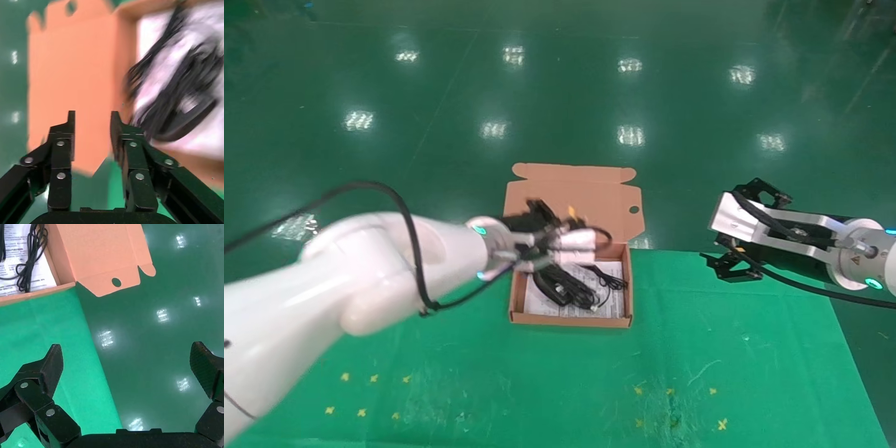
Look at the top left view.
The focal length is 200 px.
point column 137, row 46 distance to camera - 34 centimetres
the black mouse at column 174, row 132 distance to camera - 31 centimetres
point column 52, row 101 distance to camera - 40 centimetres
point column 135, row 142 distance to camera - 13 centimetres
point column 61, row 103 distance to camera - 39 centimetres
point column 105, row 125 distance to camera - 33 centimetres
